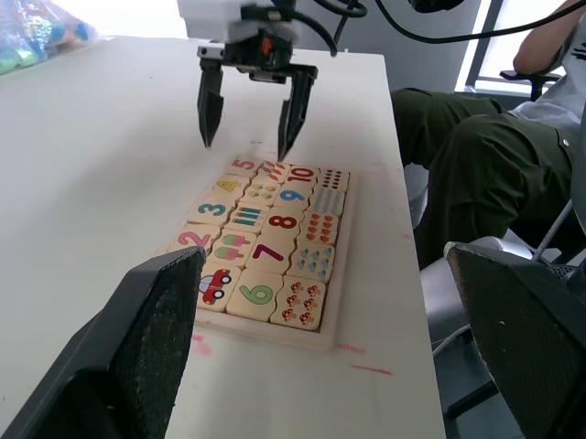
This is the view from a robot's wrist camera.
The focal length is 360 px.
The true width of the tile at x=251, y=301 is 3 centimetres.
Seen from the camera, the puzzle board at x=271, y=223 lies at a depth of 28 centimetres.
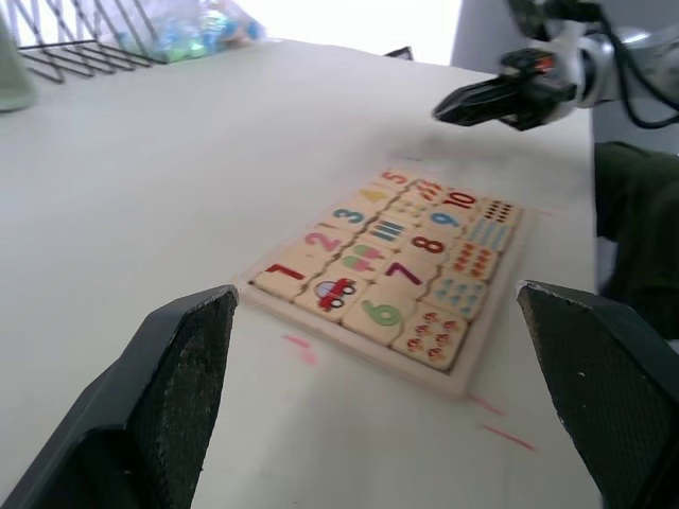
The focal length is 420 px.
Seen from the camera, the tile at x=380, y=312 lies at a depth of 22 centimetres.
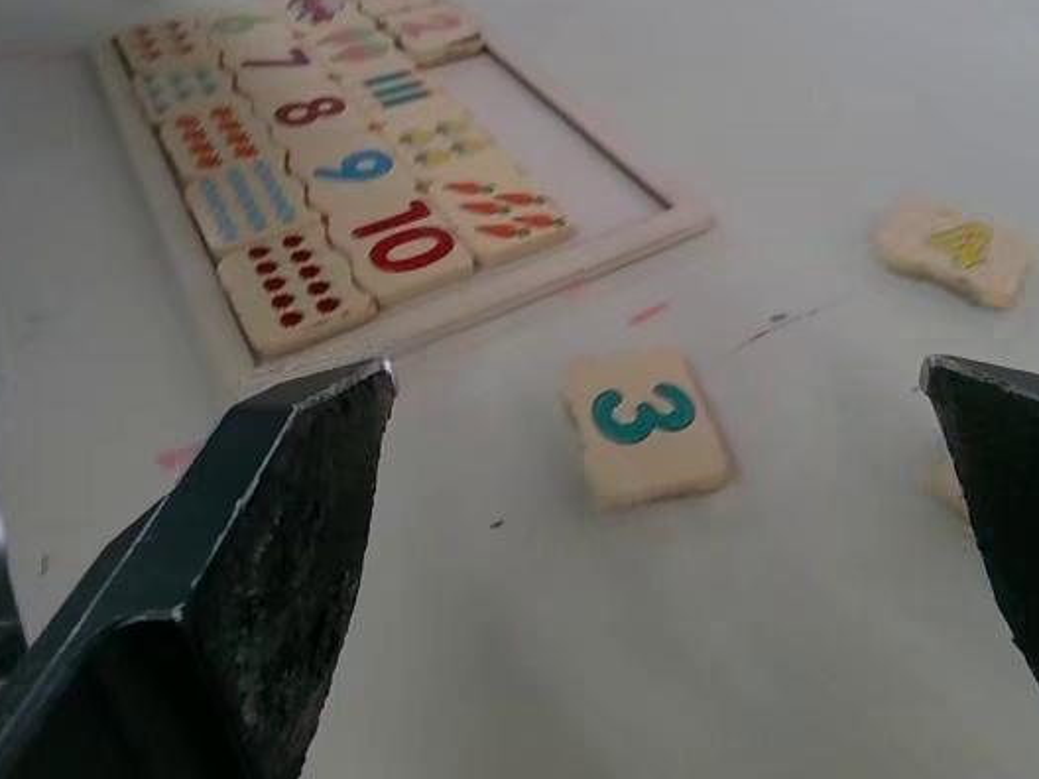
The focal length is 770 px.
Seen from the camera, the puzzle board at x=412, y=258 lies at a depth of 19 centimetres.
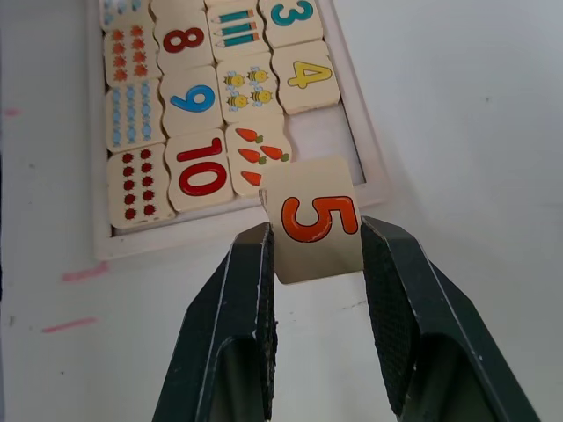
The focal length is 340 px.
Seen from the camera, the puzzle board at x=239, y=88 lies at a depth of 16 centimetres.
